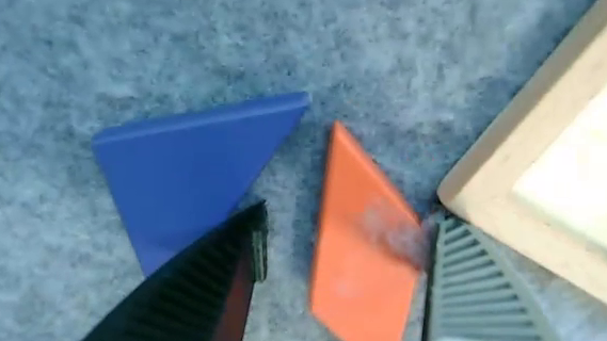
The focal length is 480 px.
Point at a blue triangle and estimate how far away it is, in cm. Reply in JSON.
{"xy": [178, 171], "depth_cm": 10.9}
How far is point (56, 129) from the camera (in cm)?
11.0
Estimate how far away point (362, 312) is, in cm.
12.3
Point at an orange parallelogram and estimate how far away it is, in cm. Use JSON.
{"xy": [363, 285], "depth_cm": 11.9}
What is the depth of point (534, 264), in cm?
12.3
